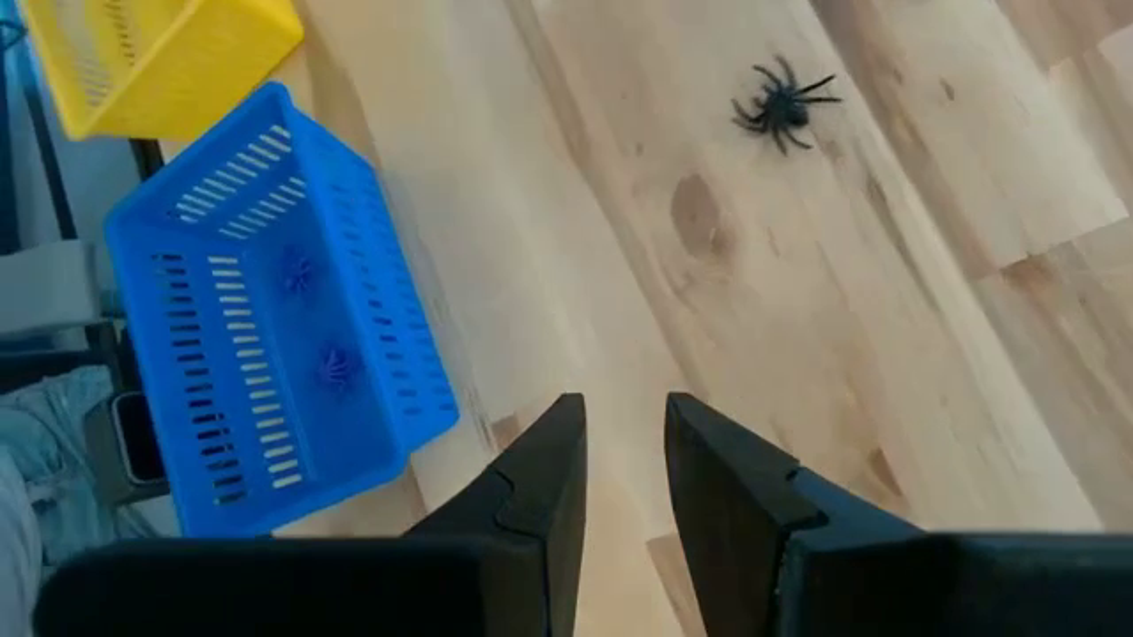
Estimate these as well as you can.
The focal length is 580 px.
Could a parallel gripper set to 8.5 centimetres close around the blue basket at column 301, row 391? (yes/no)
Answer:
no
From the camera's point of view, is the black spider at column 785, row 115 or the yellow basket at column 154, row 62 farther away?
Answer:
the yellow basket
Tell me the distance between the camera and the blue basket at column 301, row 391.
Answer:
roughly 27.6 centimetres
